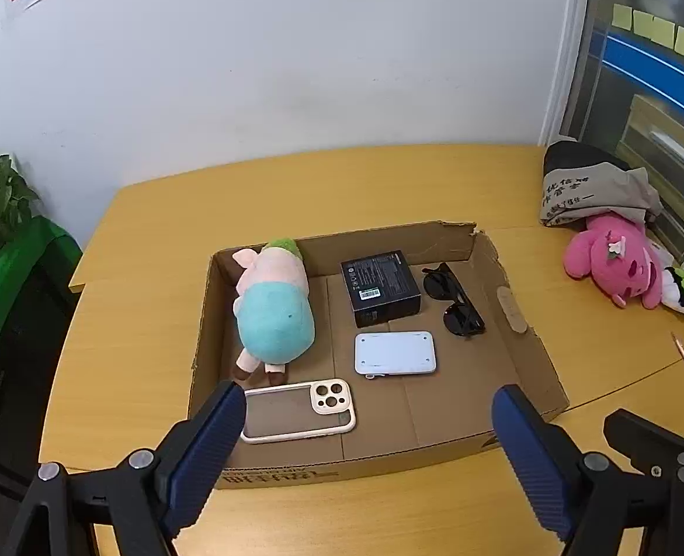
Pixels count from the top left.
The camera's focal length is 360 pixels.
The spot at pixel 113,37 has a depth from the camera of 566 mm.
The spot at pixel 636,143 has a depth from the camera of 669 mm.
The spot at pixel 408,371 has a depth from the camera of 443 mm.
